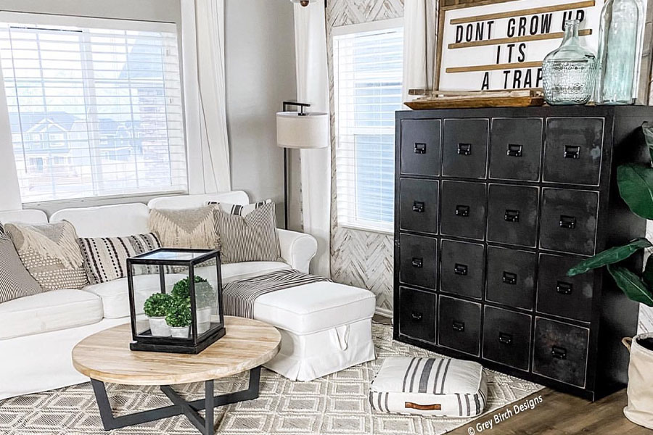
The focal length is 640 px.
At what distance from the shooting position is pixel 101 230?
12.7 feet

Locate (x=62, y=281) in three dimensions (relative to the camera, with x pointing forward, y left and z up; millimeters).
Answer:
(3480, 1430, -347)

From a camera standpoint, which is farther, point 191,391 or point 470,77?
point 470,77

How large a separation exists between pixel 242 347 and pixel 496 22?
230 centimetres

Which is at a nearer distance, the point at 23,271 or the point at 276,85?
the point at 23,271

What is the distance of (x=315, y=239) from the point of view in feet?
15.6

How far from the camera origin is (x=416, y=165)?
3.60 m

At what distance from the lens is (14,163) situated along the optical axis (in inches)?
151

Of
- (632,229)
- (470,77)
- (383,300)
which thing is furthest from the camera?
(383,300)

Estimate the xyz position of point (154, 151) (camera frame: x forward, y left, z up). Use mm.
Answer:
(4465, 1190, 461)

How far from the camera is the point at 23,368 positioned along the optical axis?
3.12m

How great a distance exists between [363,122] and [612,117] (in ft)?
6.67

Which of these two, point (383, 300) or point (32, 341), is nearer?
point (32, 341)

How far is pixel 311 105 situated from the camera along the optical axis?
15.5ft

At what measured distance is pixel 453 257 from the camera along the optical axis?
348 cm

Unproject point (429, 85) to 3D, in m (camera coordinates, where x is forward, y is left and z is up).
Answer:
(3.97, -0.64, 0.81)

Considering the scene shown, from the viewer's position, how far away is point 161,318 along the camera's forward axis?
2699 millimetres

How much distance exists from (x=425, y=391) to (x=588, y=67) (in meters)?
1.64

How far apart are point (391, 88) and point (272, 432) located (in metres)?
2.44

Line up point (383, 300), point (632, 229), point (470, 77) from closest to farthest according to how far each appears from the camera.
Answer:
point (632, 229) → point (470, 77) → point (383, 300)

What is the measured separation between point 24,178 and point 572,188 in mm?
3142

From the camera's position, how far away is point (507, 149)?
125 inches

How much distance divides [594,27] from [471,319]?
1.61 meters
